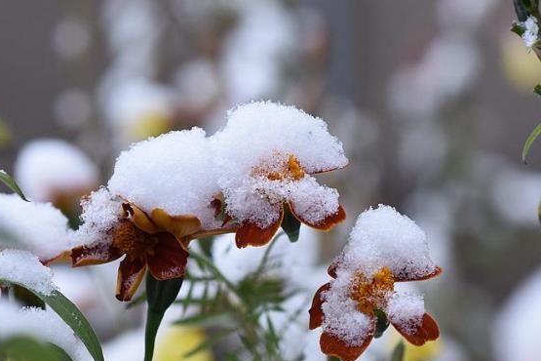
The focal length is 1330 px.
Give your best guess for how wide the flower at x=373, y=286 is. Tell me briefly.
The flower at x=373, y=286 has a width of 0.036 m.
Determine the length of the snow-covered flower at x=151, y=210. Answer in a sentence.
Physically, the snow-covered flower at x=151, y=210 is about 0.055 m in length.
So how far away from us is the snow-covered flower at x=151, y=210 in this picture? Answer in a sentence.
Relative to the camera, the snow-covered flower at x=151, y=210 sits at a depth of 0.385 m.
How distant is the narrow pointed leaf at x=67, y=318 from the flower at x=373, y=286? Answer in a sentence.
The direct distance between the flower at x=373, y=286 and the narrow pointed leaf at x=67, y=318 works out to 0.089 m.
